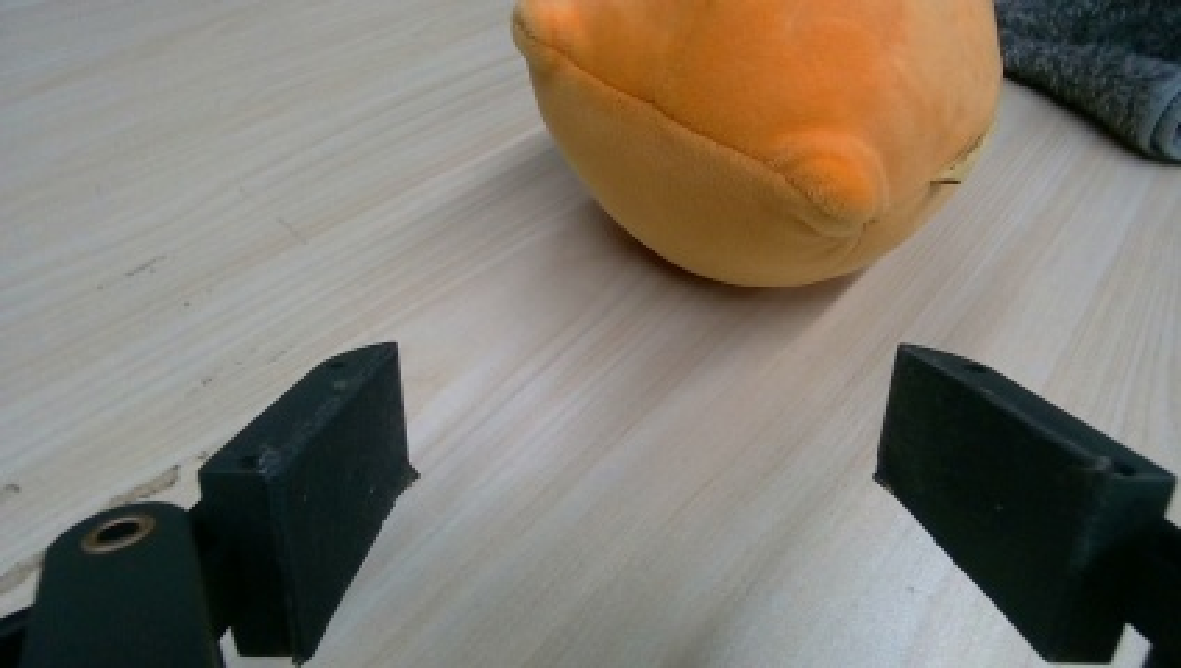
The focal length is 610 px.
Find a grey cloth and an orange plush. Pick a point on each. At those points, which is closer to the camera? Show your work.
Grey cloth: at (1093, 48), depth ≈ 28.0 cm
Orange plush: at (770, 123), depth ≈ 13.8 cm
Comparison: 13.8 < 28.0
Answer: orange plush
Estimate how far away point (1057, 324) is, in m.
0.20
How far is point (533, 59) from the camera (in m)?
0.16
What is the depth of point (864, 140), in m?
0.14
